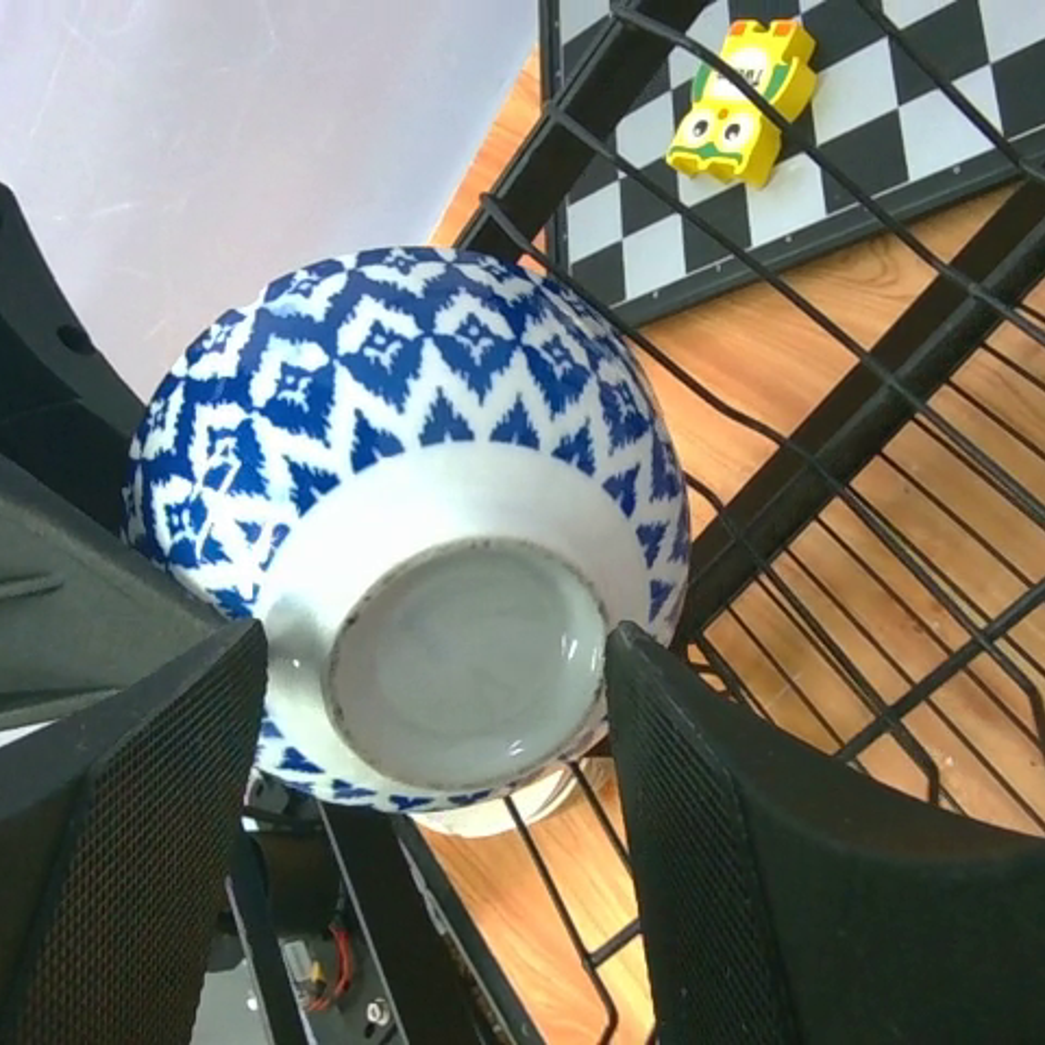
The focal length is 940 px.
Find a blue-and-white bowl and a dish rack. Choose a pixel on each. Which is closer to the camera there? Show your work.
Blue-and-white bowl: at (406, 490), depth ≈ 14.5 cm
Dish rack: at (943, 512), depth ≈ 36.5 cm
Depths: 14.5 < 36.5
Answer: blue-and-white bowl
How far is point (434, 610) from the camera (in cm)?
14.7
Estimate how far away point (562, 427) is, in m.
0.155
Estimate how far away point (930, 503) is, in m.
0.369
